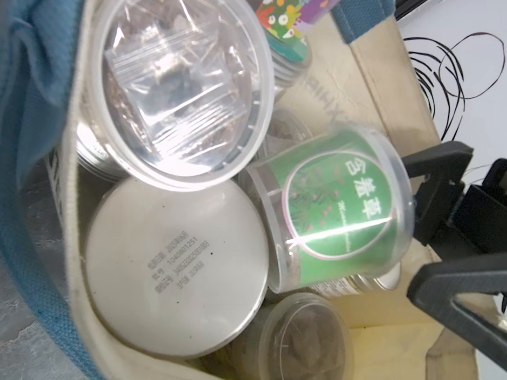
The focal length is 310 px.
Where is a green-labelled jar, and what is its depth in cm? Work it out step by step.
Location: (333, 211)
Edge pixels: (267, 227), (410, 186)
Size in pixels = √((410 − 267)² + (227 − 186)²) = 149 px
Physical size ≈ 7.4 cm
Depth = focal length × physical size ÷ size in pixels = 310 × 7.4 ÷ 149 = 15.4 cm
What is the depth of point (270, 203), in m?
0.155
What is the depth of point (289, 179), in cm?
15.7
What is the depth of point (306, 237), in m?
0.154
